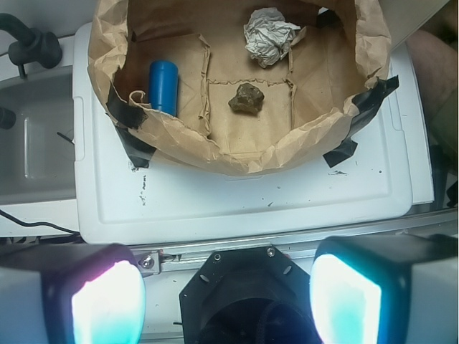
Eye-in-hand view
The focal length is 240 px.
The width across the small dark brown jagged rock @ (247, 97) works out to 3.6 cm.
